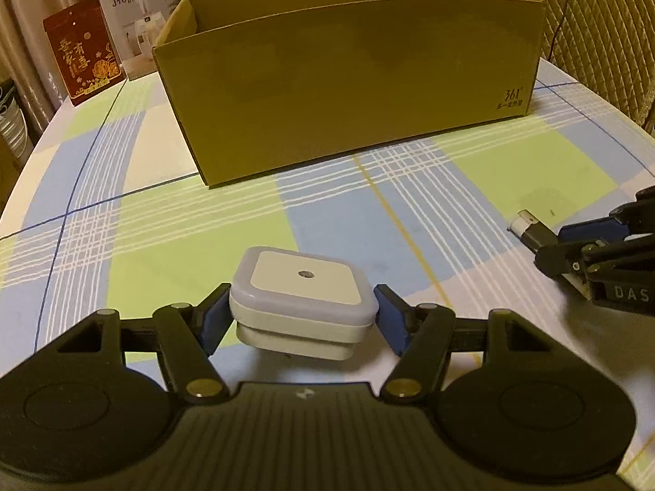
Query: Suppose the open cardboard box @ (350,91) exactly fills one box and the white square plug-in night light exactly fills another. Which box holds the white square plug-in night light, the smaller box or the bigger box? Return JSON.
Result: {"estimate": "the smaller box"}
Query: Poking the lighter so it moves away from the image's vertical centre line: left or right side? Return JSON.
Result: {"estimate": "left"}
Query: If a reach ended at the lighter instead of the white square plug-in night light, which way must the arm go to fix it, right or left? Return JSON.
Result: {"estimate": "left"}
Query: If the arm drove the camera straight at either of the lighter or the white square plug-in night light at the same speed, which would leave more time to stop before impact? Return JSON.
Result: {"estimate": "the lighter"}
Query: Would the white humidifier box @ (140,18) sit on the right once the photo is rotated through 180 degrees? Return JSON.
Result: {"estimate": "yes"}
